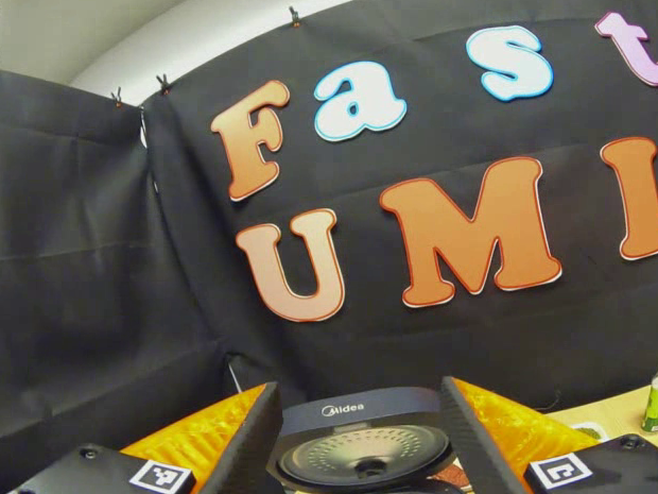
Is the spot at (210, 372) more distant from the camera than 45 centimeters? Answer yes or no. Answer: yes
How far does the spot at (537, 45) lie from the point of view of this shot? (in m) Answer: 0.538
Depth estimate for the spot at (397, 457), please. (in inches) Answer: 13.0
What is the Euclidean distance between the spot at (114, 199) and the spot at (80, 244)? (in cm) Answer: 22.1
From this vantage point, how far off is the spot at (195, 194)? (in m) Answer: 0.983
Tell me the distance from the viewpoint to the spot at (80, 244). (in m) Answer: 0.672
